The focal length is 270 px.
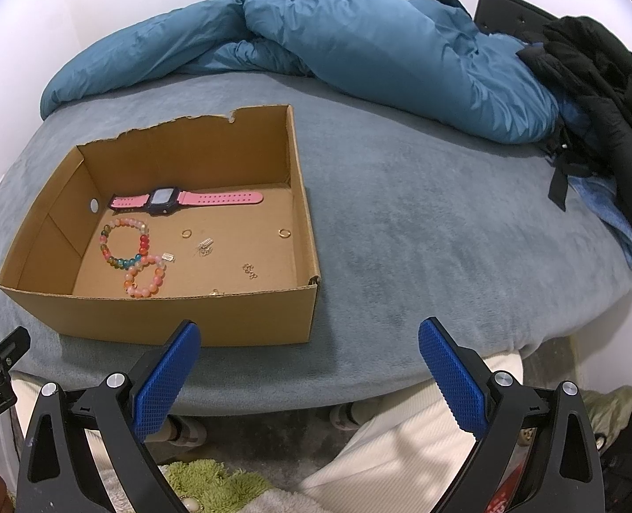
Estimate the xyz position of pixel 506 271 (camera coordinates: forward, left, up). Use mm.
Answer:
(275, -234, -20)

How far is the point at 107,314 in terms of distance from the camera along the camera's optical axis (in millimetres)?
147

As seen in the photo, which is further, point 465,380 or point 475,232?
point 475,232

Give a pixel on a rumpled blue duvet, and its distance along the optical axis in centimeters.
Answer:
(347, 38), 35.1 centimeters

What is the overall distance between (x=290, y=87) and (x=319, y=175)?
1.031 feet

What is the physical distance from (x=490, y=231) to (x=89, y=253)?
53.4 cm

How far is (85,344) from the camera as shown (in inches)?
8.05

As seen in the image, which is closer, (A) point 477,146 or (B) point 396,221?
(B) point 396,221

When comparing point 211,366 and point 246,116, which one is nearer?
point 211,366

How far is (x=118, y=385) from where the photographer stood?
2.39 inches

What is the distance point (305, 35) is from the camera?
37.7cm

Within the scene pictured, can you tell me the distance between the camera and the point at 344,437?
23.80 inches

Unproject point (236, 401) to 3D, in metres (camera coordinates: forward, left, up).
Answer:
(0.203, 0.067, -0.124)

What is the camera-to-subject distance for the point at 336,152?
1.258 feet

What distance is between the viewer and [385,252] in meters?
0.289

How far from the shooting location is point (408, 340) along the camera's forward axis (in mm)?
228

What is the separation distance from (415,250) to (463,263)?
2.41 inches

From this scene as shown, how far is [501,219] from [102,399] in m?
0.443
